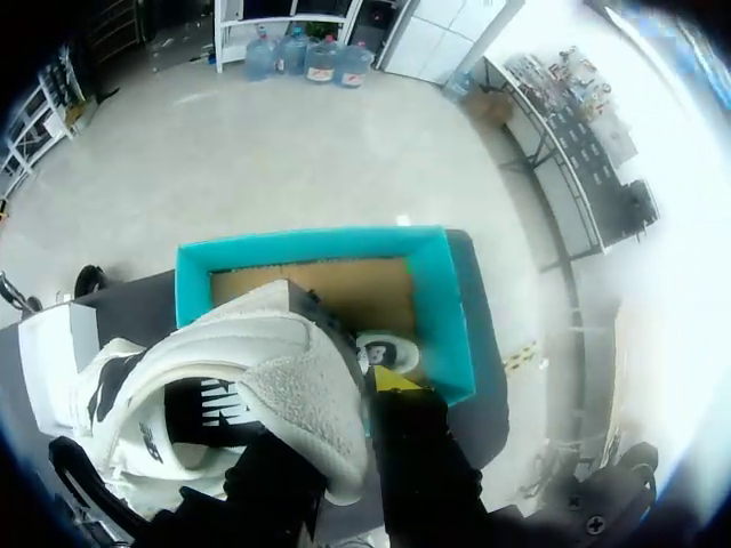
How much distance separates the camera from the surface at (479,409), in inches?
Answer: 19.3 inches.
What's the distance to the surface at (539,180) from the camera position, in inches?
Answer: 81.1 inches.
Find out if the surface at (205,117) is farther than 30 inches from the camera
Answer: Yes.
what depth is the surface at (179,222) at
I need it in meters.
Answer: 1.108 meters.
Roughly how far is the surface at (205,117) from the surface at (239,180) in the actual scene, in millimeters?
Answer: 812 millimeters.
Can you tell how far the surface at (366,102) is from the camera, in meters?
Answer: 1.723 meters.
